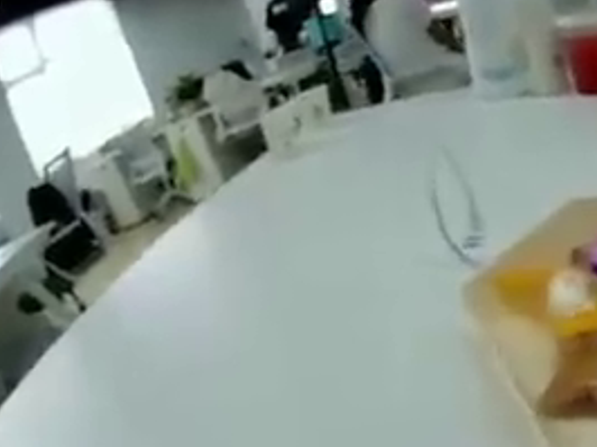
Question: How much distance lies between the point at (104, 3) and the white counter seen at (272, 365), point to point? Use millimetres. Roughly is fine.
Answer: ~5914 mm

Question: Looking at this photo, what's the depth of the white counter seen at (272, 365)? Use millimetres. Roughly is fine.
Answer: Close to 300 mm.

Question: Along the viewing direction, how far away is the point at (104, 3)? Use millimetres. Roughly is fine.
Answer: The point at (104, 3) sits about 4937 mm away.

